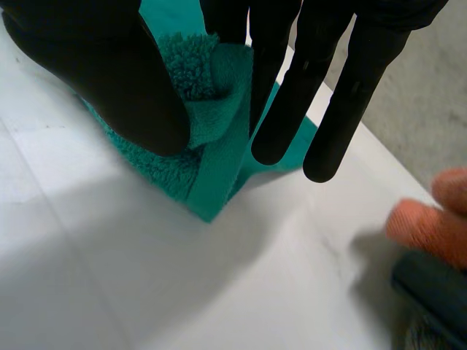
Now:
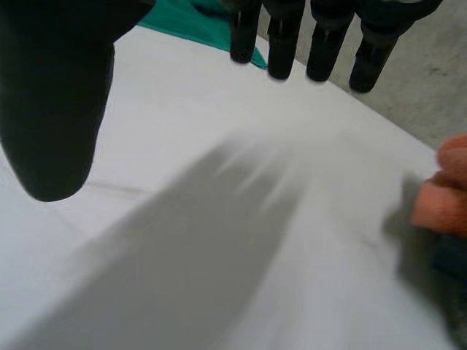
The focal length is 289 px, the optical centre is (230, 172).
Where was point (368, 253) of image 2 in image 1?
[327, 257]
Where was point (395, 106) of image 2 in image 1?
[406, 146]
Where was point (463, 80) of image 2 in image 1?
out of view
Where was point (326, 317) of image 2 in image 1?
[251, 297]
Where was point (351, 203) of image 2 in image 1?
[326, 207]
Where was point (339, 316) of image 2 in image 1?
[267, 302]
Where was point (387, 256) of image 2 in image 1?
[348, 268]
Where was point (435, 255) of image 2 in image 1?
[396, 267]
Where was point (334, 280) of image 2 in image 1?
[277, 266]
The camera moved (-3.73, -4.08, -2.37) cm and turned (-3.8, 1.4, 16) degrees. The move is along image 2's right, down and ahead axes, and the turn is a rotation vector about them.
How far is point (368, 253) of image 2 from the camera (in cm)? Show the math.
Same point in image 1: (327, 257)
Lens distortion: small
Corrected for the turn = (327, 257) rotated by (3.8, -1.4, -16) degrees = (335, 208)
Shift in y = 208 - 253 = -45 px
Pixels from centre = 208 - 172 = 36 px
Depth = (focal length * move down - pixels from centre * move ahead) / shift = (289 * (-4.08) - 36 * (-2.37)) / (-45) = (-1179.12 - (-85.32)) / (-45) = -1093.8 / (-45) = 24.3 cm
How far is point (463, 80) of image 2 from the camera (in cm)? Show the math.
Same point in image 1: out of view, so can't triangulate
Depth: about 47.6 cm
